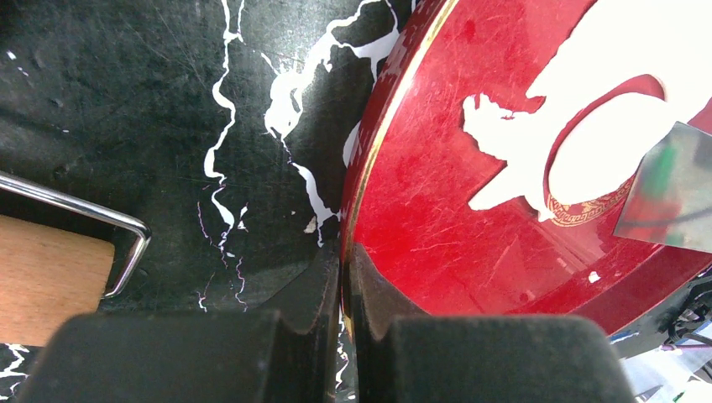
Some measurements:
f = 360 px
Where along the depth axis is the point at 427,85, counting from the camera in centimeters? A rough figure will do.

around 12 centimeters

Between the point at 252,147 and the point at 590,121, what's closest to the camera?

the point at 252,147

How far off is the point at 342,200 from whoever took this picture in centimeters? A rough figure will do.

around 13 centimeters

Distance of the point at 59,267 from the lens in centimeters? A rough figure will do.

around 9 centimeters

